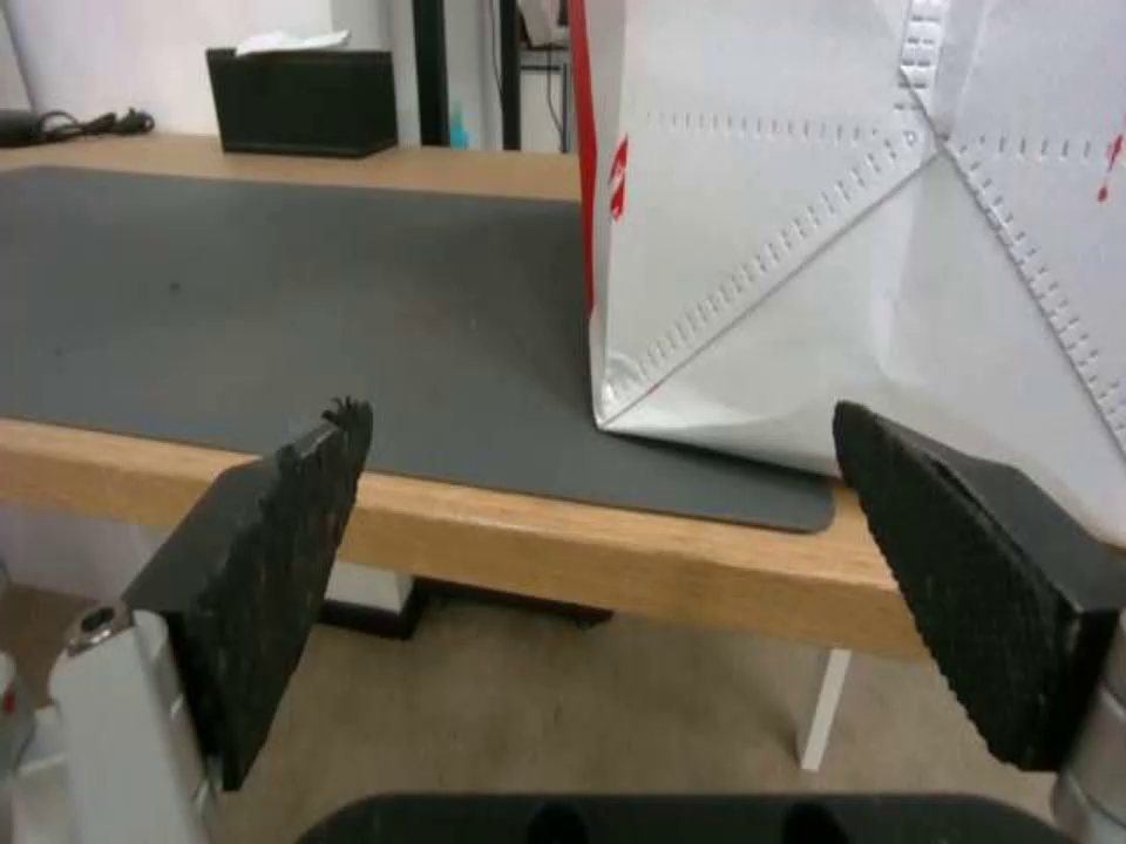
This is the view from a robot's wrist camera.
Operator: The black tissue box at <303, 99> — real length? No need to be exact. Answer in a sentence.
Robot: Along its longest axis, the black tissue box at <303, 99> measures 0.23 metres.
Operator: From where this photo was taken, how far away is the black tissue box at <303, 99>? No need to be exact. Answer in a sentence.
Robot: The depth at the black tissue box at <303, 99> is 0.73 metres.
